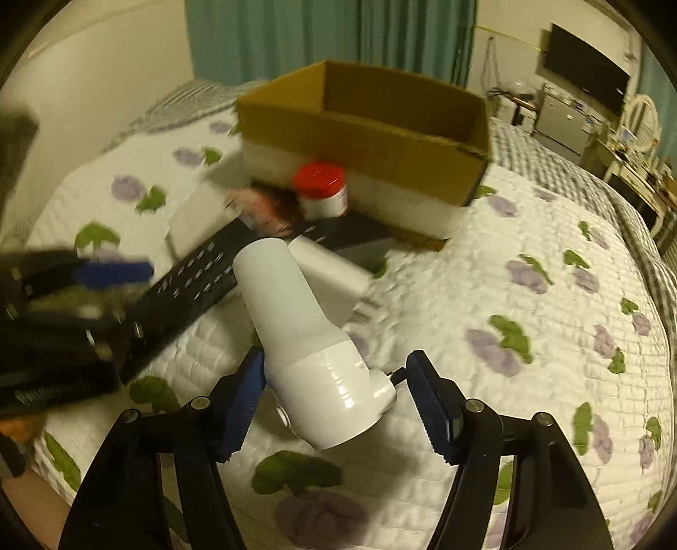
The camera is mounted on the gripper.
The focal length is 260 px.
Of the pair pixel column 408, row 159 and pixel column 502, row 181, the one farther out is pixel column 502, row 181.
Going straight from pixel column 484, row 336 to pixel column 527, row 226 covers 19 centimetres.
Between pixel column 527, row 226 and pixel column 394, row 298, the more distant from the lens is pixel column 527, row 226.
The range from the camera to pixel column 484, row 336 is 16 centimetres.
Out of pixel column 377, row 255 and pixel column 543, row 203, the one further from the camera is pixel column 543, row 203.
